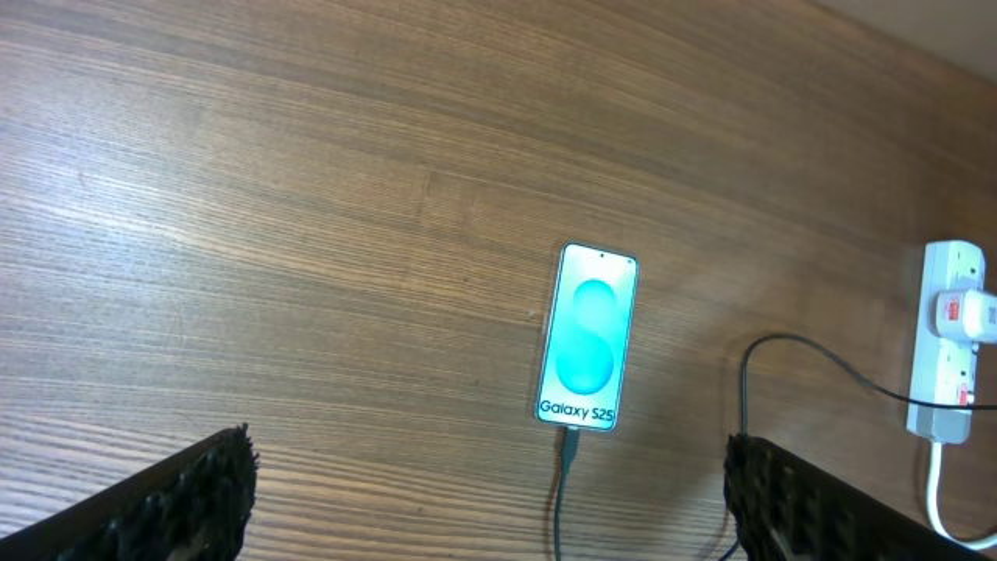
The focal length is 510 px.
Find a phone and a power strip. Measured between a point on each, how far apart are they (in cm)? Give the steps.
Phone: pixel (589, 317), depth ~ 41.6 cm
Power strip: pixel (943, 376), depth ~ 50.5 cm
Difference in the image plane ~ 38.1 cm
Depth difference = 50.5 - 41.6 = 8.9 cm
Straight-line distance = sqrt(difference in the image plane**2 + depth difference**2) = sqrt(38.1**2 + 8.9**2) = 39.1 cm
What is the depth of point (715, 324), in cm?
46.0
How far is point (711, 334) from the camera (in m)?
0.46
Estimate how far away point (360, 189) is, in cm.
38.0
